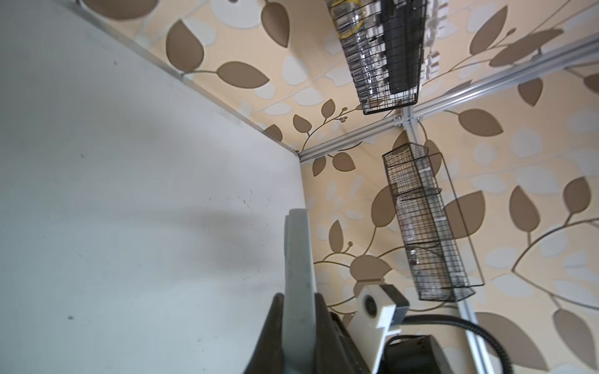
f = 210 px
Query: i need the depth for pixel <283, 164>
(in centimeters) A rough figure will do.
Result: 71 cm.
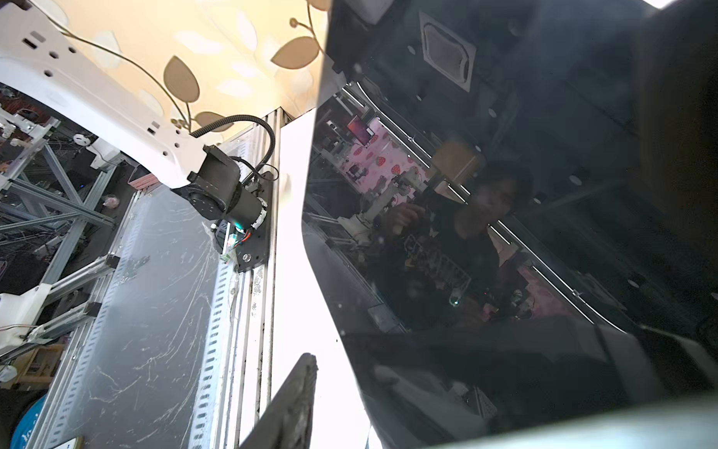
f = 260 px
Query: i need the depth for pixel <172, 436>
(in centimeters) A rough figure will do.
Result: 37 cm.
